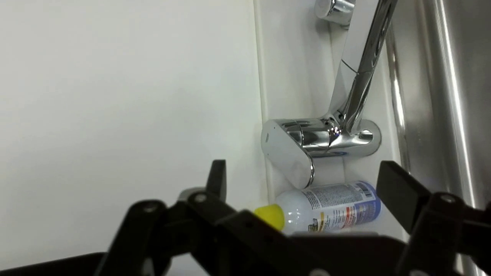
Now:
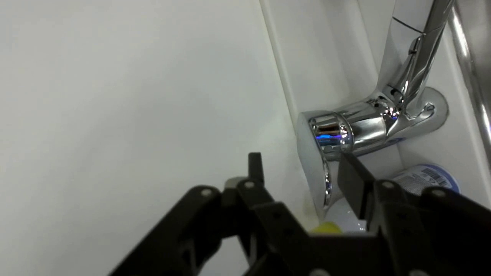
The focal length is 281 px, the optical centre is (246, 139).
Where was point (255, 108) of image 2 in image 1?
[236, 109]
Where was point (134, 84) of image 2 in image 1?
[147, 69]
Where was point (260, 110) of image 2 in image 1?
[239, 111]
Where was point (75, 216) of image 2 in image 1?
[79, 156]
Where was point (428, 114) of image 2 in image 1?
[367, 141]
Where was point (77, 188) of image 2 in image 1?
[86, 136]
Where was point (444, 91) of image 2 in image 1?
[380, 126]
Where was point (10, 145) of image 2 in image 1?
[44, 91]
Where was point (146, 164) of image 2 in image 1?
[142, 131]
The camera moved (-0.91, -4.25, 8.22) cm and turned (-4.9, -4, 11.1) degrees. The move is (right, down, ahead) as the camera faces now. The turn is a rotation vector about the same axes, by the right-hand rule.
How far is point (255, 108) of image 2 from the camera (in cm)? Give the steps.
Match in image 1: (236, 109)
Lens distortion: small
Corrected for the turn = (236, 109) rotated by (4.9, 4, -11.1) degrees = (248, 85)
Parallax in y = 85 − 108 = -23 px
Pixels from centre = 85 − 139 = -54 px
Depth = (focal length × move down − pixels from centre × move ahead) ÷ parallax = (281 × (-4.25) − (-54) × 8.22) ÷ (-23) = (-1194.25 − (-443.88)) ÷ (-23) = -750.37 ÷ (-23) = 32.6 cm
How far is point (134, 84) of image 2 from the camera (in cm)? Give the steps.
Match in image 1: (147, 69)
Lens distortion: small
Corrected for the turn = (147, 69) rotated by (4.9, 4, -11.1) degrees = (153, 64)
Parallax in y = 64 − 84 = -20 px
Pixels from centre = 64 − 139 = -75 px
Depth = (focal length × move down − pixels from centre × move ahead) ÷ parallax = (281 × (-4.25) − (-75) × 8.22) ÷ (-20) = (-1194.25 − (-616.5)) ÷ (-20) = -577.75 ÷ (-20) = 28.9 cm
